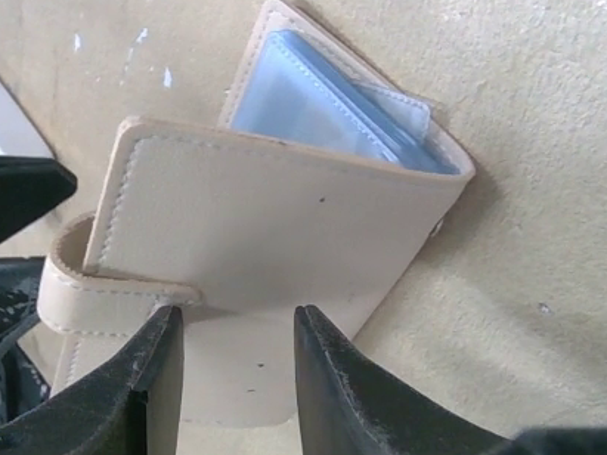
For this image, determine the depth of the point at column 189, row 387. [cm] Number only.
16.8

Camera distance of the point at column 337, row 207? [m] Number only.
0.139

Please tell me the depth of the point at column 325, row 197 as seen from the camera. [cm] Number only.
13.6

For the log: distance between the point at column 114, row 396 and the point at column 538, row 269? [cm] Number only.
9.9

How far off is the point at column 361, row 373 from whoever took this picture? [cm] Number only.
10.0

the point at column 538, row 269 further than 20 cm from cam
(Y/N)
N

